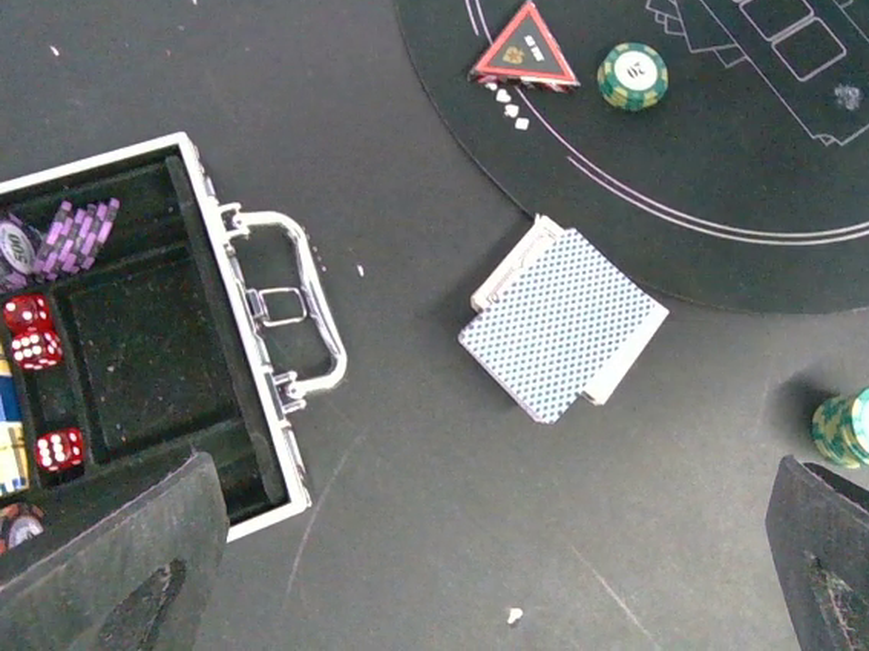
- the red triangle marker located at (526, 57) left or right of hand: Right.
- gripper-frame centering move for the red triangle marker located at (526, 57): Right by 0.016 m, up by 0.040 m.
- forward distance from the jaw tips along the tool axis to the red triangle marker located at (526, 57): 0.326 m.
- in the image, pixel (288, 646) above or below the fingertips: Below.
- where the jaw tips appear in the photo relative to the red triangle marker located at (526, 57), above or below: Below.
